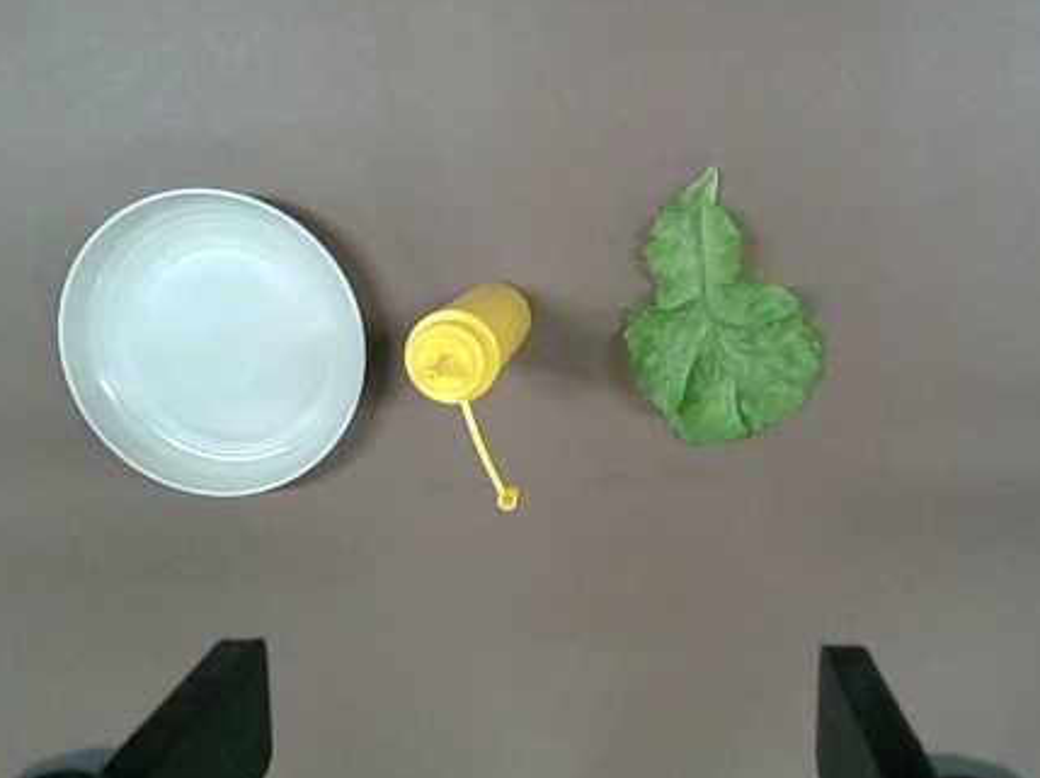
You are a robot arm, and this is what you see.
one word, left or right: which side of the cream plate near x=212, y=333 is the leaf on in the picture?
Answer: right
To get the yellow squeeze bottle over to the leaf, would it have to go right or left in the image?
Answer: right
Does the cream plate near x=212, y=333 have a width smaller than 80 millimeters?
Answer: no
